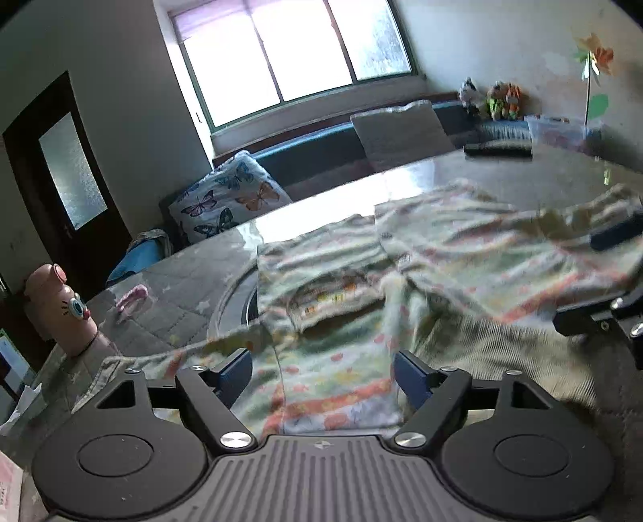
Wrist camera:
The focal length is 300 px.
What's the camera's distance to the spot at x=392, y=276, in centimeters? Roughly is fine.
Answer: 26cm or so.
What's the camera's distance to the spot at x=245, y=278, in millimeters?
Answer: Estimated at 378mm.
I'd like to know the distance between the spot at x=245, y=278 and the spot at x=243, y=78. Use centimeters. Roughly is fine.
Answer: That's roughly 259cm.
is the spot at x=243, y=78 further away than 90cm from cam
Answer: yes
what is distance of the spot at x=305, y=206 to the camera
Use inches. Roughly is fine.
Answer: It's roughly 22in from the lens.
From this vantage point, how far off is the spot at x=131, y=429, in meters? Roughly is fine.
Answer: Roughly 0.06m.
